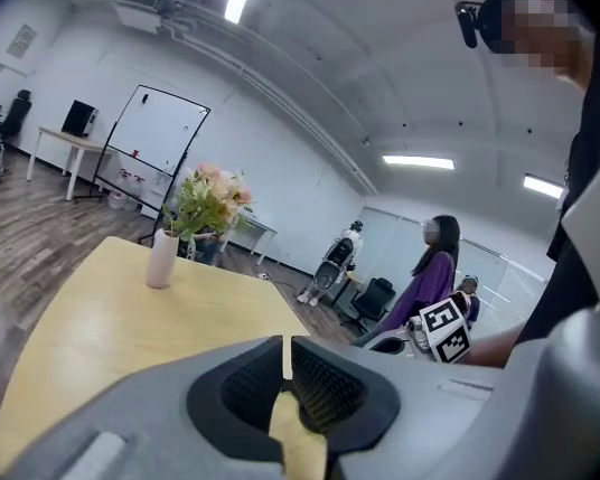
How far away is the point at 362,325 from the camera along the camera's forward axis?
2.721 meters

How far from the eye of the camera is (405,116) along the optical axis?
8.207 ft

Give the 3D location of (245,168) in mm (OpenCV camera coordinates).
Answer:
(-991, -1356, 2957)

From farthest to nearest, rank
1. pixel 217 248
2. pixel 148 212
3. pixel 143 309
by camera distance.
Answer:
pixel 148 212 → pixel 217 248 → pixel 143 309

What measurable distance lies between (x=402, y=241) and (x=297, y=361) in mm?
3836

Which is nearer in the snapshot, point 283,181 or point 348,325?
point 348,325

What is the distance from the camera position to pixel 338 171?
4.009 metres

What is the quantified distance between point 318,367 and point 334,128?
4.146 meters

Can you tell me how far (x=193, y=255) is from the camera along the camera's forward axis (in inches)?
59.82

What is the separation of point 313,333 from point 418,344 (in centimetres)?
196.6

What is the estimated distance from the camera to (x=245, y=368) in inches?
2.36

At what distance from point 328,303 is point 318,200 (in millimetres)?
2315

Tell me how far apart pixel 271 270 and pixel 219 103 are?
328.1cm

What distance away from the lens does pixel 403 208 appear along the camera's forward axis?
3.550 meters

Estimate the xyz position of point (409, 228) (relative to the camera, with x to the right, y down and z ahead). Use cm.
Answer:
(229.4, -26.6, 327.4)

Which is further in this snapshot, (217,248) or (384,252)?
(384,252)

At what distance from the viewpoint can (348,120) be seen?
3066 millimetres

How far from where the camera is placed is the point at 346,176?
4.154 meters

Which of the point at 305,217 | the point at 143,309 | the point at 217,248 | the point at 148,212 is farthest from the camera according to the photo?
the point at 305,217

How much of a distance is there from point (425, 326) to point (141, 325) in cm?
48.8

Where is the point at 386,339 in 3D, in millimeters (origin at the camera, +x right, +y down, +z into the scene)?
(171, 188, 277)

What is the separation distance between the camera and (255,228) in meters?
3.454

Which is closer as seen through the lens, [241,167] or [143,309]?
[143,309]
